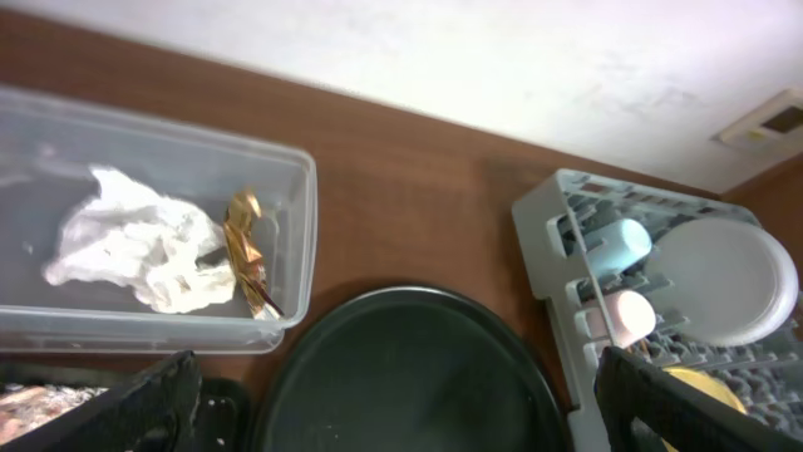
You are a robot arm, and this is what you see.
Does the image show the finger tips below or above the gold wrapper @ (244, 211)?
Below.
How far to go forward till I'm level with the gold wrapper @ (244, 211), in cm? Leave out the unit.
33
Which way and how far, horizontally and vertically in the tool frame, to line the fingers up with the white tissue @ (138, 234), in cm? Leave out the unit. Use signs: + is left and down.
[+25, +10]
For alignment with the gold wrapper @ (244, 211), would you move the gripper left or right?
left
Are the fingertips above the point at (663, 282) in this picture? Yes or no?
No.
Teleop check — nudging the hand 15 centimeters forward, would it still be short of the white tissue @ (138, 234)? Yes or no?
Yes.
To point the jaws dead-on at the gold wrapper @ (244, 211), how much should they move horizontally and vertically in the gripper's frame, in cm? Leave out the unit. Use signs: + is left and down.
[+17, +10]
